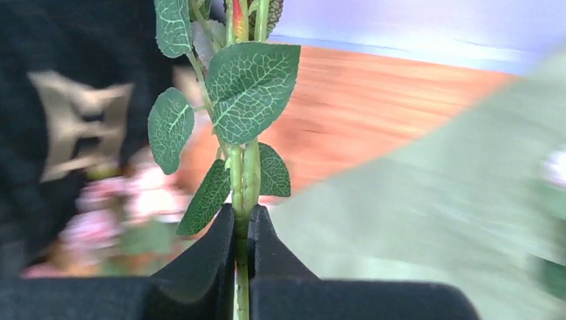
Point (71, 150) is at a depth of 461 millimeters.
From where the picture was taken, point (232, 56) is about 117 millimeters away.
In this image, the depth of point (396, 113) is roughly 477 millimeters.
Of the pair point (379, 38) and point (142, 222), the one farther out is point (379, 38).
